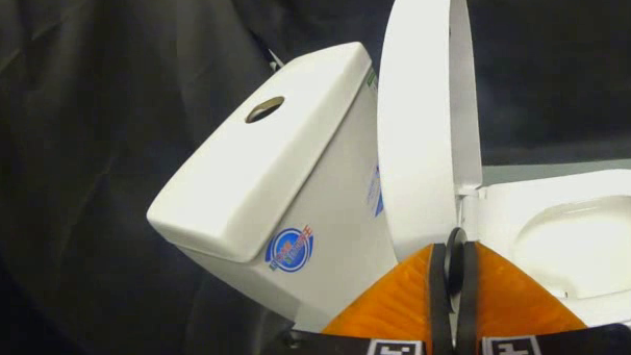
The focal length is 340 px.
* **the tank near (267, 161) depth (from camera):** 30 centimeters
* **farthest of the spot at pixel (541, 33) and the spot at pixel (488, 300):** the spot at pixel (541, 33)
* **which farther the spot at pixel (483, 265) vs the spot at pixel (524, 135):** the spot at pixel (524, 135)
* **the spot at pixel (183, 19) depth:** 89 centimeters
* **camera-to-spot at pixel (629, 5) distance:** 49 centimeters
